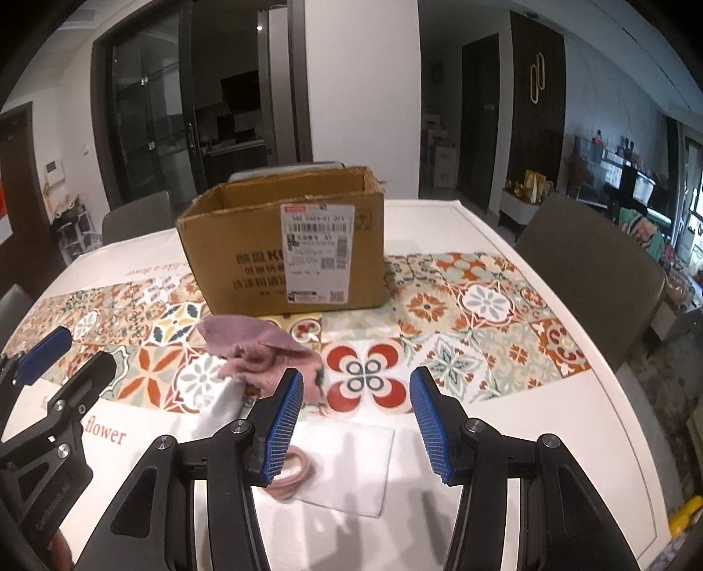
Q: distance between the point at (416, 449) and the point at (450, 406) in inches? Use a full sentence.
The straight-line distance between the point at (416, 449) and the point at (450, 406) is 5.6 in.
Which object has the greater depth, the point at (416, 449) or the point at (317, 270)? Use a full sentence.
Ranking the point at (416, 449) and the point at (317, 270) by depth, the farther comes out as the point at (317, 270).
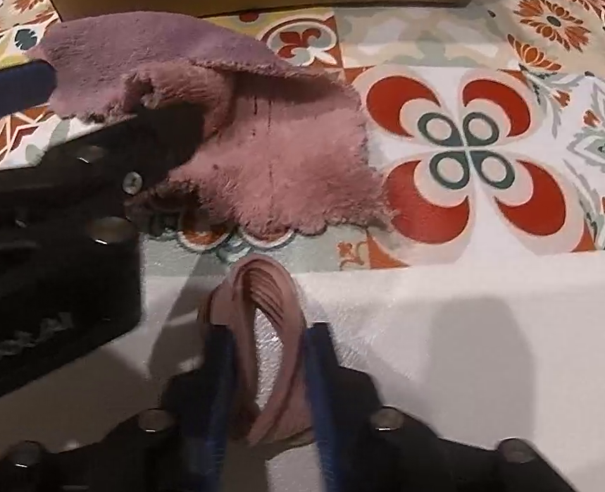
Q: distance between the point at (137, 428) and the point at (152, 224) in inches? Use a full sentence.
The straight-line distance between the point at (137, 428) and the point at (152, 224) is 3.6 in.
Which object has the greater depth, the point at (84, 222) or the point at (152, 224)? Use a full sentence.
Ranking the point at (84, 222) and the point at (152, 224) by depth, the farther comes out as the point at (152, 224).
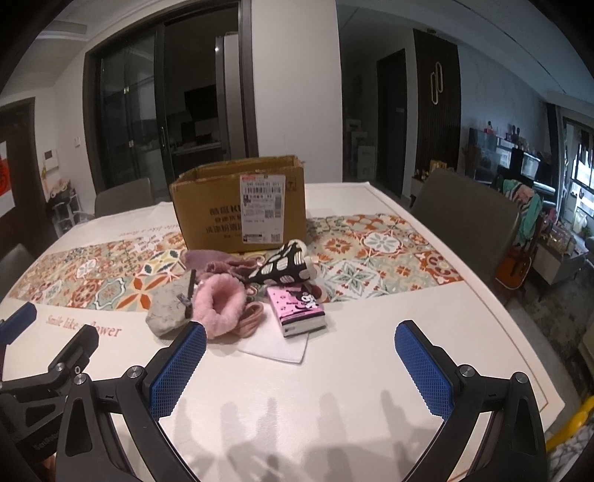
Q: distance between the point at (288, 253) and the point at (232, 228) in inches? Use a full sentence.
The straight-line distance between the point at (288, 253) and the point at (232, 228) is 6.0 in.
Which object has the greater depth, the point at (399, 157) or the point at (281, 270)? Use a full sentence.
Ranking the point at (399, 157) and the point at (281, 270) by depth, the farther comes out as the point at (399, 157).
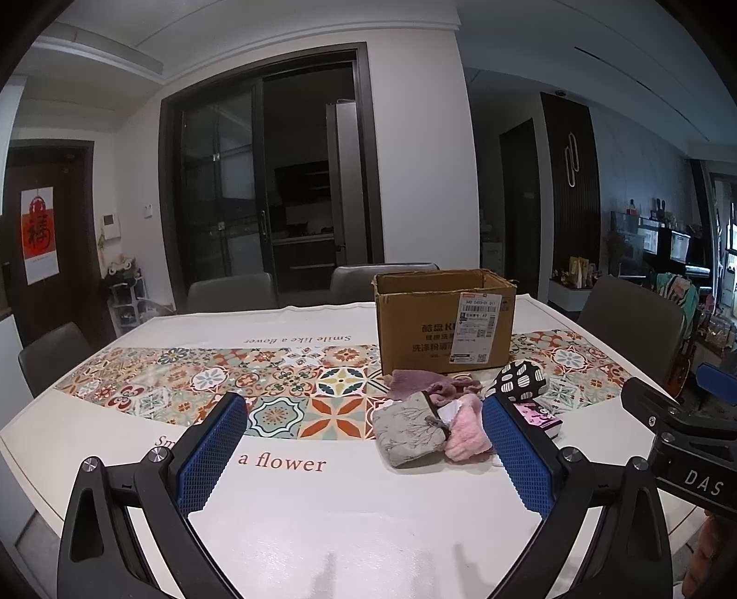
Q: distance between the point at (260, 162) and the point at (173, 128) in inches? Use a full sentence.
The straight-line distance between the point at (260, 162) and the point at (173, 128) is 34.5 in.
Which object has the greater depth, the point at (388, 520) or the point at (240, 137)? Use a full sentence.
Ranking the point at (388, 520) and the point at (240, 137) by depth, the farther comes out as the point at (240, 137).
